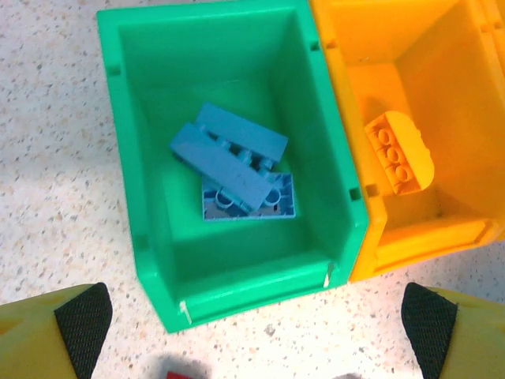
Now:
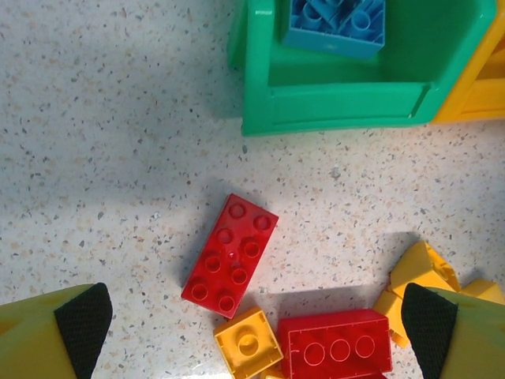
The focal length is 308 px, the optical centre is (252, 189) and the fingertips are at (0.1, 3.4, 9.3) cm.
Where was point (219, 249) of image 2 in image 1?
out of view
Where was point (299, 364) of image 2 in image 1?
out of view
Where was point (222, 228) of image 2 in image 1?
out of view
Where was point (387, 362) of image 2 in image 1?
out of view
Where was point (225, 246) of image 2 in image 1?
out of view
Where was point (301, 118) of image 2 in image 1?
[220, 309]
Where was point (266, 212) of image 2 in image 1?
out of view
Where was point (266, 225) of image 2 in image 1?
out of view
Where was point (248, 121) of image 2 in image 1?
[168, 326]
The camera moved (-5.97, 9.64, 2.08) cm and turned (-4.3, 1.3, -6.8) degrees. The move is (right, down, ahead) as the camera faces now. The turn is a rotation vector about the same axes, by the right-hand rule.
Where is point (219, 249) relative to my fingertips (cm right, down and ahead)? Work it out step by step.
Match in image 1: out of view, so can't triangulate
Estimated depth: about 17.2 cm
Right of the camera = (x - centre x) * depth / focal length = (219 - 252) * 17.2 / 308 = -1.8 cm
Down from the camera = (y - centre y) * depth / focal length = (249 - 189) * 17.2 / 308 = 3.4 cm
From the fingertips = (right, down, depth) - fingertips = (-1.8, 3.4, 17.2) - (0.1, 3.4, 9.3) = (-1.9, 0.0, 7.9) cm
Between the fingers? no
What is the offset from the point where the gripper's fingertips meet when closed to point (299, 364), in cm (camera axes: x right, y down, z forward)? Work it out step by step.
Match in image 1: out of view, so can't triangulate
Estimated depth: about 17.6 cm
Right of the camera = (x - centre x) * depth / focal length = (299 - 252) * 17.6 / 308 = 2.7 cm
Down from the camera = (y - centre y) * depth / focal length = (364 - 189) * 17.6 / 308 = 10.0 cm
From the fingertips = (right, down, depth) - fingertips = (2.7, 10.0, 17.6) - (0.1, 3.4, 9.3) = (2.6, 6.6, 8.3) cm
Between the fingers? no
